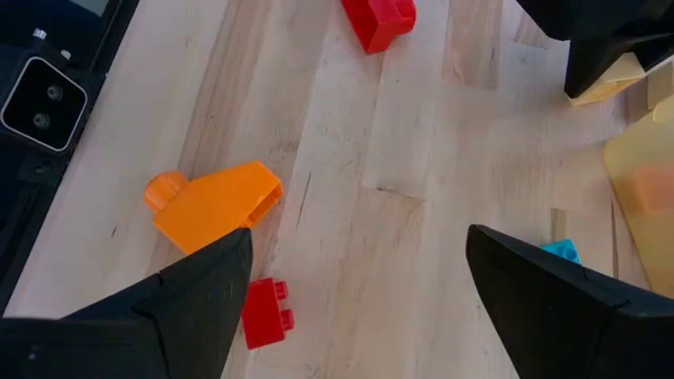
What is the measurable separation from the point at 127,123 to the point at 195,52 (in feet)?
0.228

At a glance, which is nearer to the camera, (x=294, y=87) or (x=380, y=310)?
(x=380, y=310)

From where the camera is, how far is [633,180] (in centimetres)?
22.8

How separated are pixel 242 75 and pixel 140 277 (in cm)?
14.9

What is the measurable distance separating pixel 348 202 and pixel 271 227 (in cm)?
5.2

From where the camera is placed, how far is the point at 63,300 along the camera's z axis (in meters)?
0.198

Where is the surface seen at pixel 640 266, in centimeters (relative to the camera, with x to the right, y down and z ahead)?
(20.6, 5.3, 22.8)

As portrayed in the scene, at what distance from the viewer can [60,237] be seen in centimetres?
20.8

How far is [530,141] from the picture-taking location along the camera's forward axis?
24.7 cm

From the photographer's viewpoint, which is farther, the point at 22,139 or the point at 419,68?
the point at 419,68

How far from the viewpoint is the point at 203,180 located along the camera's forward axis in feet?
0.626

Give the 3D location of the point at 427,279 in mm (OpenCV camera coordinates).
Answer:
(58, 58, 216)

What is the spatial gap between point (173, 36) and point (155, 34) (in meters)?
0.013

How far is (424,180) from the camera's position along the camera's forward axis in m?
0.233

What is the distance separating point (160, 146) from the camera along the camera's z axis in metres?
0.227

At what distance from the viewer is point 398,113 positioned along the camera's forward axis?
0.805ft

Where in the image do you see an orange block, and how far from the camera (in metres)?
(216, 205), 0.187 metres

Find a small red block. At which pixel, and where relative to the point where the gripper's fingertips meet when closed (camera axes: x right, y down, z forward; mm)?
(263,314), offset (-47, 46, 66)
